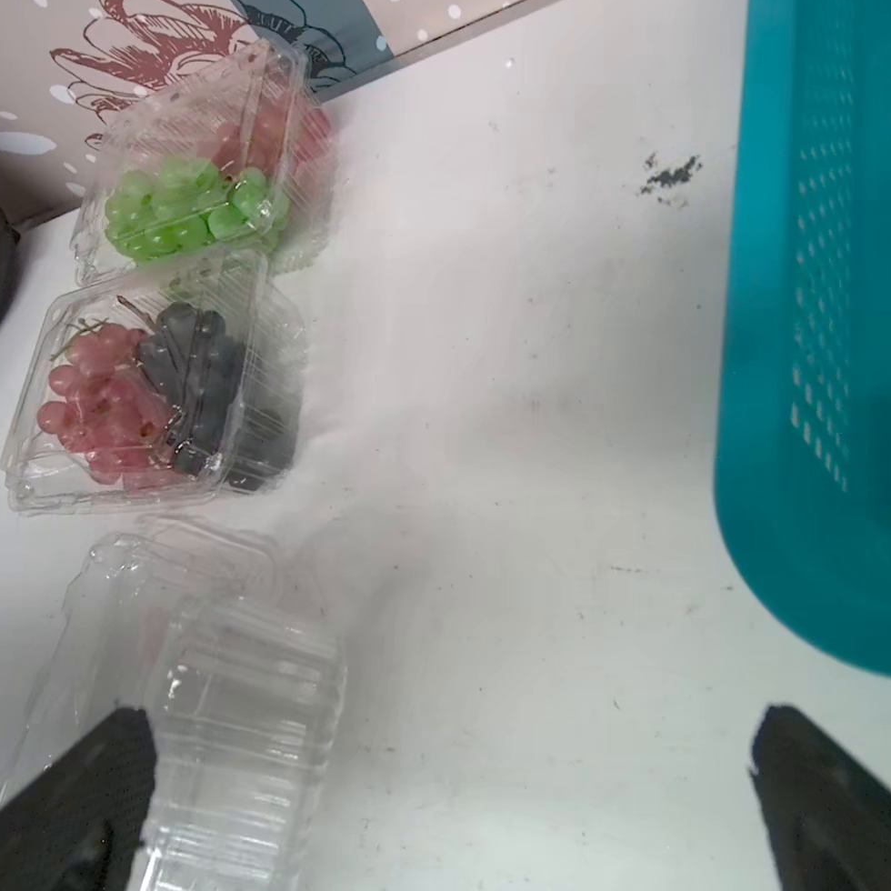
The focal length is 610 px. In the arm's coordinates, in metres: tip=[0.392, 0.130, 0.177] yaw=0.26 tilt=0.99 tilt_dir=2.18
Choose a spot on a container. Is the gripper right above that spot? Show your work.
Container: pixel (158, 413)
Going straight down, the gripper lands at: (662, 720)
Offset right in the image ~ -0.241 m
Offset up in the image ~ 0.138 m
Image right, in the arm's axes = (cos(yaw), sin(yaw)) = (cos(0.26), sin(0.26)) = (0.966, 0.257)
Image up, in the arm's axes = (-sin(yaw), cos(yaw)) = (-0.257, 0.966)
Move = offset right * image right + offset up * image up = -0.241 * (0.966, 0.257) + 0.138 * (-0.257, 0.966) = (-0.268, 0.071) m
Goal = tip + move = (0.392, 0.130) + (-0.268, 0.071) = (0.124, 0.201) m
Length of the move = sqrt((-0.268)**2 + 0.071**2) = 0.277 m
Lined up (within 0.02 m)? 0.277 >= 0.02, so no
